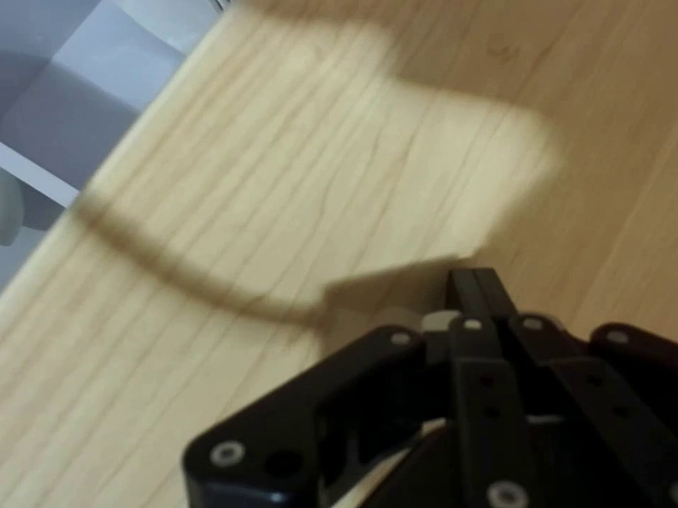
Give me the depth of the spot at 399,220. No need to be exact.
About 7 inches from the camera.
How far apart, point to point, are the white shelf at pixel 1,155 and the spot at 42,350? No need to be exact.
They're about 13 inches apart.
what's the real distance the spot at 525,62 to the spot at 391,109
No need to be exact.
Estimated: 2 inches.
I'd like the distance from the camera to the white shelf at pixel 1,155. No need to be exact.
I'd estimate 17 inches.
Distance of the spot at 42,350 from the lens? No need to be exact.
Depth: 7 inches.
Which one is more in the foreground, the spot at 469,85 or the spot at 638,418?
That's the spot at 638,418.
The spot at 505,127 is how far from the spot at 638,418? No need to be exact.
Just about 5 inches.
